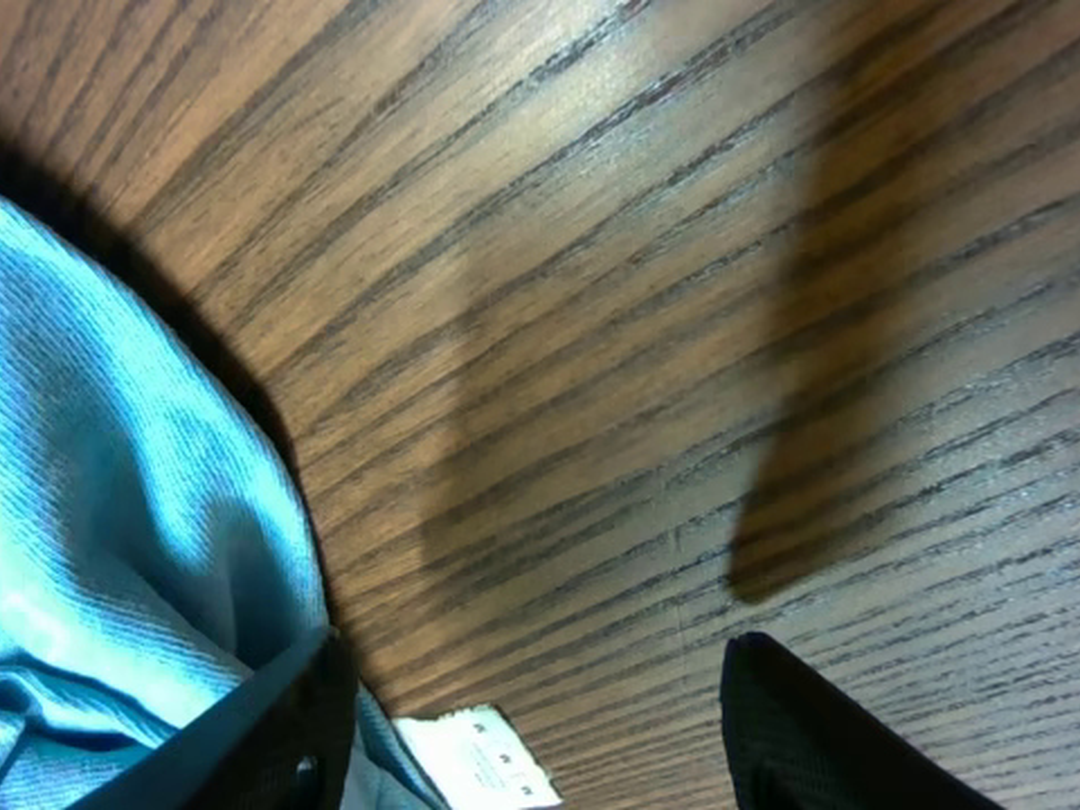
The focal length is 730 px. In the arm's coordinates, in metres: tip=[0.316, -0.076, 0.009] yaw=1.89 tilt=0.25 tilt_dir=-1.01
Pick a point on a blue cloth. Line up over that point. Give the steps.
Blue cloth: pixel (70, 563)
Where the gripper would land: (564, 578)
Gap right in the picture ≈ -0.060 m
Gap up in the picture ≈ 0.012 m
Picture right, in the arm's axes = (cos(yaw), sin(yaw)) = (cos(1.89), sin(1.89)) = (-0.314, 0.949)
Picture up, in the arm's axes = (-sin(yaw), cos(yaw)) = (-0.949, -0.314)
Move = gap right × picture right + gap up × picture up = -0.060 × (-0.314, 0.949) + 0.012 × (-0.949, -0.314) = (0.007, -0.061) m
Target = tip + move = (0.316, -0.076) + (0.007, -0.061) = (0.323, -0.137) m
Length of the move = √(0.007² + (-0.061)²) = 0.061 m
Lined up before moving (within 0.02 m)? 0.061 ≥ 0.02, so no
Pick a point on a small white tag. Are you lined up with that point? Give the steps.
Small white tag: pixel (469, 752)
Where the gripper would land: (564, 578)
Gap right in the picture ≈ -0.017 m
Gap up in the picture ≈ -0.046 m
Picture right, in the arm's axes = (cos(yaw), sin(yaw)) = (cos(1.89), sin(1.89)) = (-0.314, 0.949)
Picture up, in the arm's axes = (-sin(yaw), cos(yaw)) = (-0.949, -0.314)
Move = gap right × picture right + gap up × picture up = -0.017 × (-0.314, 0.949) + (-0.046) × (-0.949, -0.314) = (0.049, -0.002) m
Target = tip + move = (0.316, -0.076) + (0.049, -0.002) = (0.365, -0.078) m
Length of the move = √(0.049² + (-0.002)²) = 0.049 m
Lined up (within 0.02 m)? 0.049 ≥ 0.02, so no
